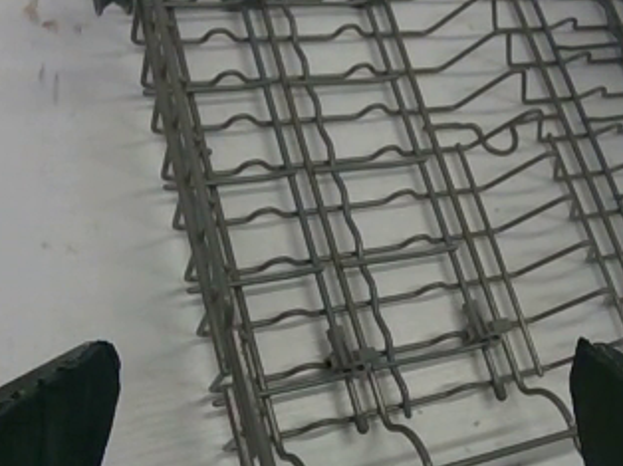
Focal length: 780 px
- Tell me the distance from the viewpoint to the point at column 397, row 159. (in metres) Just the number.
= 0.459
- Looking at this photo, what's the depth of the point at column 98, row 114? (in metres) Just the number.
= 0.428
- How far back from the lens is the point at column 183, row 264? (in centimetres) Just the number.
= 40.5
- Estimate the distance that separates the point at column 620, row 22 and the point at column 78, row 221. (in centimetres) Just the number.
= 40.9
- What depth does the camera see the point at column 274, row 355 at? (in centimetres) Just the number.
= 39.5
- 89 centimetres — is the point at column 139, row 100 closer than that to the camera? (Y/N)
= Y.
